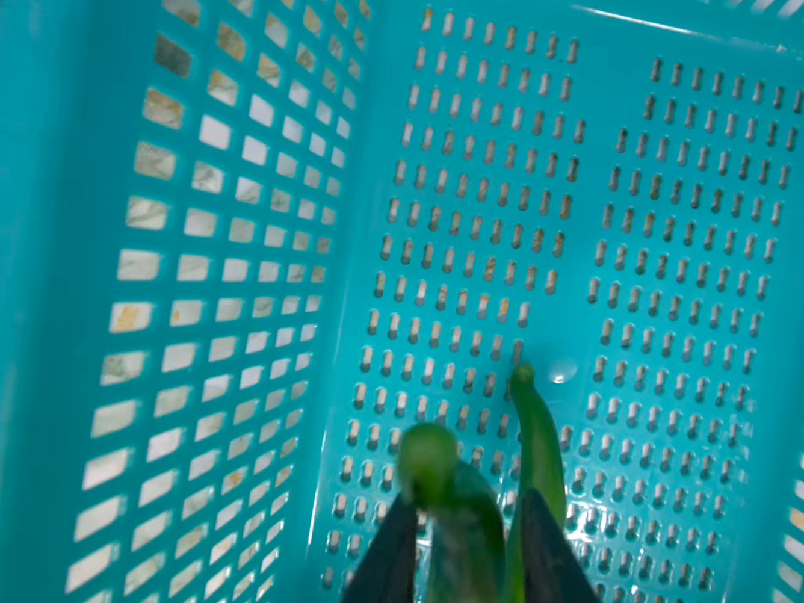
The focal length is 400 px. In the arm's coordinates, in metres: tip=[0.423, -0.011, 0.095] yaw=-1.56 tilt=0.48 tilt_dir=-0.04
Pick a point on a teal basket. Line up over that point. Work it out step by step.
Teal basket: pixel (368, 166)
Going straight down, the gripper lands at: (451, 414)
Gap right in the picture ≈ -0.035 m
Gap up in the picture ≈ 0.097 m
Picture right, in the arm's axes = (cos(yaw), sin(yaw)) = (cos(-1.56), sin(-1.56)) = (0.011, -1.000)
Picture up, in the arm's axes = (-sin(yaw), cos(yaw)) = (1.000, 0.011)
Move = gap right × picture right + gap up × picture up = -0.035 × (0.011, -1.000) + 0.097 × (1.000, 0.011) = (0.097, 0.036) m
Target = tip + move = (0.423, -0.011) + (0.097, 0.036) = (0.520, 0.025) m
Distance to move = √(0.097² + 0.036²) = 0.103 m
Already lined up (within 0.02 m)? 0.103 ≥ 0.02, so no
